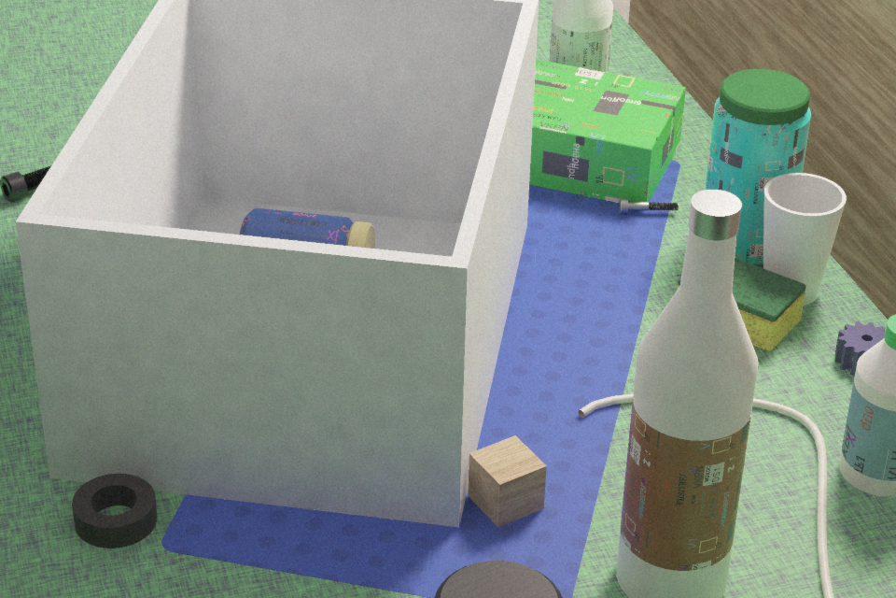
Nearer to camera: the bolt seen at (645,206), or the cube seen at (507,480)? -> Between the bolt seen at (645,206) and the cube seen at (507,480), the one closer to the camera is the cube.
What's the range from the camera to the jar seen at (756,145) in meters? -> The camera is separated from the jar seen at (756,145) by 1.53m.
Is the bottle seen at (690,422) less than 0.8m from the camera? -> no
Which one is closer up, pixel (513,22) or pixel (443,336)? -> Of pixel (513,22) and pixel (443,336), nearest the camera position is pixel (443,336).
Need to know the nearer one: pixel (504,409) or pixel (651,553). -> Of pixel (504,409) and pixel (651,553), the one in front from the camera's view is pixel (651,553).
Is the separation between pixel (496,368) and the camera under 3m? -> yes
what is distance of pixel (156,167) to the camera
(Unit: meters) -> Along the camera's viewing axis, pixel (156,167) is 1.50m out.
